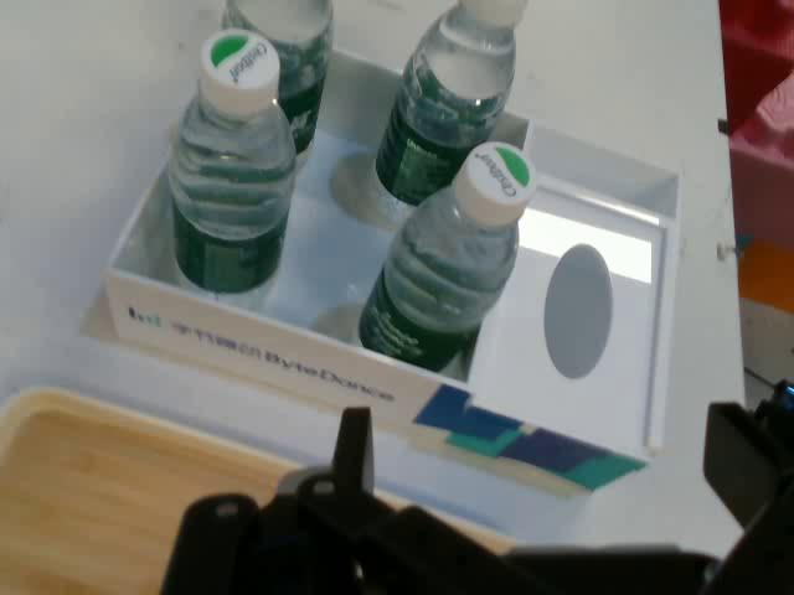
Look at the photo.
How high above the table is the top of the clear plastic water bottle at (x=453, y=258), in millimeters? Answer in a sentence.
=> Measured up from the table, the highest point of the clear plastic water bottle at (x=453, y=258) is at 190 mm.
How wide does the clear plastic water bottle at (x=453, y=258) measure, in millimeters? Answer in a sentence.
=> Width-wise, the clear plastic water bottle at (x=453, y=258) comes in at 54 mm.
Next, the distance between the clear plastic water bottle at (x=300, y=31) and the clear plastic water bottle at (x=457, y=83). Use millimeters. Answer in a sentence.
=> The clear plastic water bottle at (x=457, y=83) lies at a distance from the clear plastic water bottle at (x=300, y=31) of about 85 mm.
